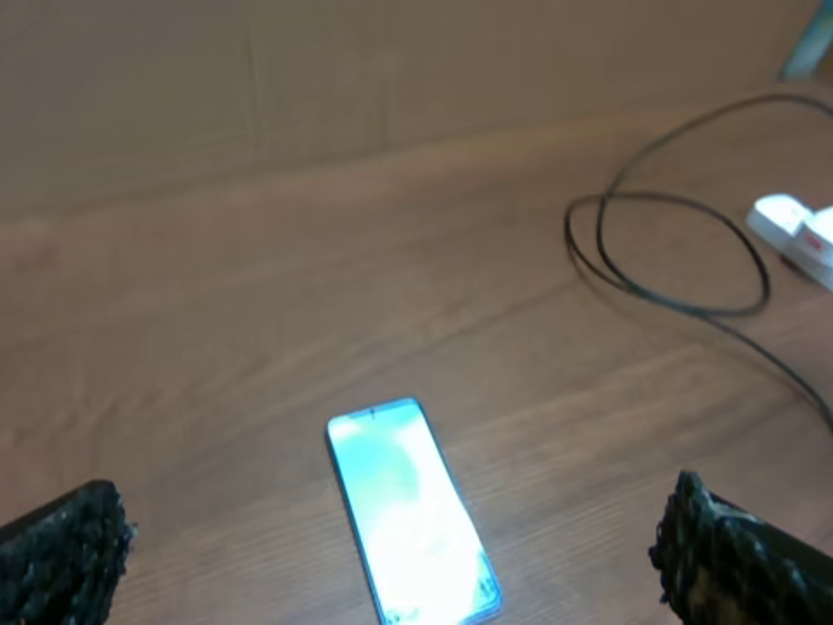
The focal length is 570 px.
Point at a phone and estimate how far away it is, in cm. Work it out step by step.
Pixel: (427, 565)
Edges: (356, 535), (462, 502)
Size in the image = sqrt((462 - 356)^2 + (535 - 502)^2) = 111 px
Actual size ≈ 7.5 cm
Depth = focal length * actual size / size in the image = 570 * 7.5 / 111 = 38.5 cm
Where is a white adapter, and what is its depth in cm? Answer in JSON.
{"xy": [821, 240], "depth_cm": 54.2}
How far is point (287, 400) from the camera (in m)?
0.441
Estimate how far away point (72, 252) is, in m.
0.531
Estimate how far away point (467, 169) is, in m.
0.665
